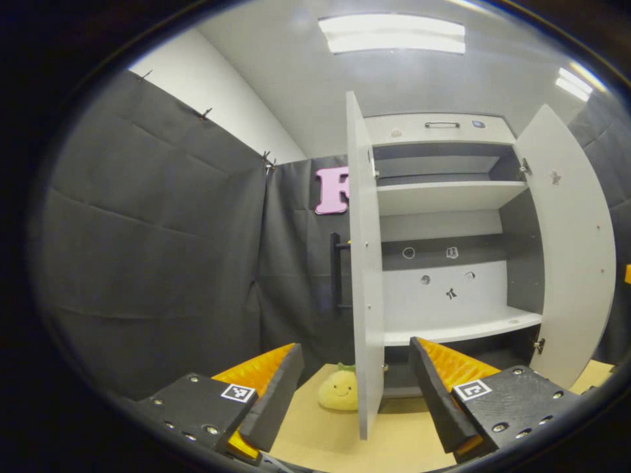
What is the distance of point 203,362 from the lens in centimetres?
69.9

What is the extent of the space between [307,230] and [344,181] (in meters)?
0.397

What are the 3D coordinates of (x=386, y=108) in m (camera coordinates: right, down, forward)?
(0.791, -1.811, 2.040)

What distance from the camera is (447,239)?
2.255ft

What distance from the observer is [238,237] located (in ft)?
3.664

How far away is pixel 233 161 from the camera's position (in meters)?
1.126

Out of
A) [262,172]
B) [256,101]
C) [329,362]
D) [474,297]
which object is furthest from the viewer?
[256,101]

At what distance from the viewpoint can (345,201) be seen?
1.188m

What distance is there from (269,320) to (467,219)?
119.5 centimetres

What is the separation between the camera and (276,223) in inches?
50.27

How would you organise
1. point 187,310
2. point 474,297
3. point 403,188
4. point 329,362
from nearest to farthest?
point 403,188, point 474,297, point 187,310, point 329,362

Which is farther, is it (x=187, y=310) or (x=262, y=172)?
(x=262, y=172)

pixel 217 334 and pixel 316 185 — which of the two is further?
pixel 316 185

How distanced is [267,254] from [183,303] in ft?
2.010

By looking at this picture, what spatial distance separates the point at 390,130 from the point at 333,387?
1003 mm

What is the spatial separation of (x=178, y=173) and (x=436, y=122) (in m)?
1.042

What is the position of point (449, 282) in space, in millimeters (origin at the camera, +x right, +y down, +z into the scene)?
(503, 203, 661)

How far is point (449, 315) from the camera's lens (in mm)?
637

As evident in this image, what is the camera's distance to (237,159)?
3.813 ft

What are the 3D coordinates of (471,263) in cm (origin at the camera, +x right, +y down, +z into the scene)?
(59.5, 11.7, 64.1)

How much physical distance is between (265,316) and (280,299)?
6.56 inches

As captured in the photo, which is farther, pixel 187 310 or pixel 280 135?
pixel 280 135

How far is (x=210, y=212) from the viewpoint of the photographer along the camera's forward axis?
3.142 feet
